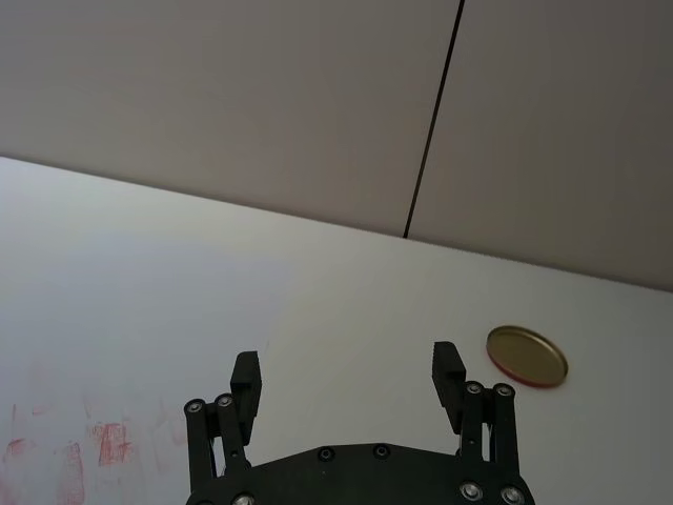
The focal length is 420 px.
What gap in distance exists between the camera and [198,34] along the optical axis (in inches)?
16.67

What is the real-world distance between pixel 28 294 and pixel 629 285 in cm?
62.5

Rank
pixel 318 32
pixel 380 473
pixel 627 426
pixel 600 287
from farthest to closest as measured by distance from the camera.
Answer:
pixel 600 287 > pixel 318 32 > pixel 627 426 > pixel 380 473

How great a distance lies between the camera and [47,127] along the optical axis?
19.98 inches

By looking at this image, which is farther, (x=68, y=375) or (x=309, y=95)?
(x=309, y=95)

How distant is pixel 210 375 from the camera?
1.001 feet

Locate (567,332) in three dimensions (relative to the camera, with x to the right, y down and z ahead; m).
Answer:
(0.229, 0.079, 0.406)

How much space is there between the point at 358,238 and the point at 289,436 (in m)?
0.26

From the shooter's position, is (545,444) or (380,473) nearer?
(380,473)

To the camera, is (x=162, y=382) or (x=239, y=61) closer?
(x=162, y=382)

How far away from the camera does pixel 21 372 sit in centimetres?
28.0

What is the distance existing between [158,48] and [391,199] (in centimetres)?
30.3

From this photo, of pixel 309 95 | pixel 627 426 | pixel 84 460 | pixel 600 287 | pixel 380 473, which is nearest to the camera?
pixel 380 473

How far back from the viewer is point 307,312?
377 mm

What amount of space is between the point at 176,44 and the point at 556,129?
404mm

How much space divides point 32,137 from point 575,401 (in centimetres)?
66.3

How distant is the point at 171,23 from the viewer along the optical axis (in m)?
0.42

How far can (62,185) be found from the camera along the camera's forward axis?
491 millimetres

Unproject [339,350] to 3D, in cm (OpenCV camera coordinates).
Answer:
(0.3, 8.2, 34.5)

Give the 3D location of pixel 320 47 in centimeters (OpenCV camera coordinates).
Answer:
(-1.5, -20.5, 41.2)

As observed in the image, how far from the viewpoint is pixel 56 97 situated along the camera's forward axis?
1.589 ft

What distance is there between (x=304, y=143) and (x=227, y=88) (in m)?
0.10

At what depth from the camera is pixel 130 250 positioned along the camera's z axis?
413mm
